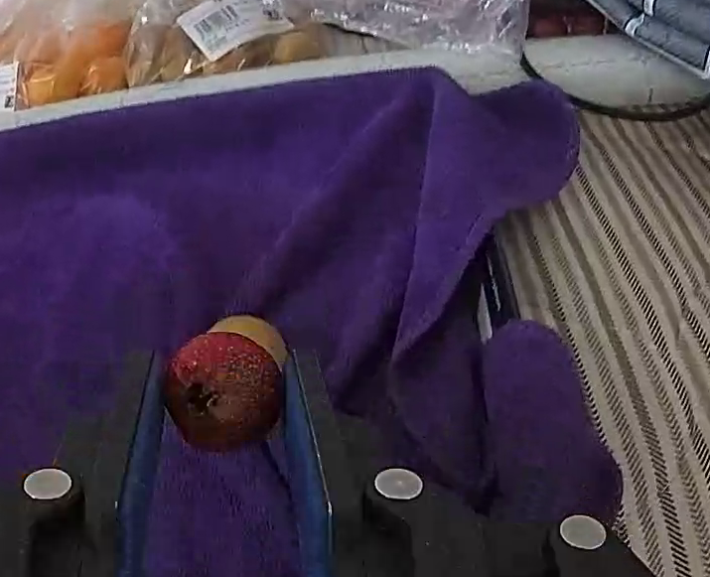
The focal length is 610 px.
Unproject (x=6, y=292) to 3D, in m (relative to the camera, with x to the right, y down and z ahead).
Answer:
(-0.140, 0.005, 0.219)

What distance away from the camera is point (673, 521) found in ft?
0.471

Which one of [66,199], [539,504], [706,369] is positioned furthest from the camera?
[66,199]

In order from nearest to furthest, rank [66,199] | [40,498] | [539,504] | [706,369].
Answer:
[40,498]
[539,504]
[706,369]
[66,199]

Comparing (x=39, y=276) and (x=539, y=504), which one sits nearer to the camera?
(x=539, y=504)

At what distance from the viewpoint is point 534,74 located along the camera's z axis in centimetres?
24.3

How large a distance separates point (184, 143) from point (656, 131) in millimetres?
216

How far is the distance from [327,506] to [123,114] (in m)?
0.219

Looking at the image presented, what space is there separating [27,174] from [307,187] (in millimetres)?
138

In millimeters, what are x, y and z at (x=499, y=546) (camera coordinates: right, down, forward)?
(21, 36, 79)

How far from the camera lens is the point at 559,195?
0.767 feet

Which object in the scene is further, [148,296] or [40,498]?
[148,296]

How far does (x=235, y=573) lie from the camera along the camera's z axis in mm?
141

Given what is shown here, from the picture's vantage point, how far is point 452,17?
0.784 ft

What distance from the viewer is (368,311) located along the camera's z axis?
0.188 metres

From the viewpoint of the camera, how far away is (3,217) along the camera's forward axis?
9.86 inches

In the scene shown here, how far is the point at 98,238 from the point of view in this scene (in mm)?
232

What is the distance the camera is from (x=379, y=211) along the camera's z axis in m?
0.214

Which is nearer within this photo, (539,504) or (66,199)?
(539,504)

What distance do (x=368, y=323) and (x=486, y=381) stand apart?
0.043 m

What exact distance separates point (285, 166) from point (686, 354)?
167 mm

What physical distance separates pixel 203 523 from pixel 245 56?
22.4 centimetres

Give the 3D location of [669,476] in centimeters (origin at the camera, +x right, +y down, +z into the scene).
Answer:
(9.2, 5.5, 15.3)
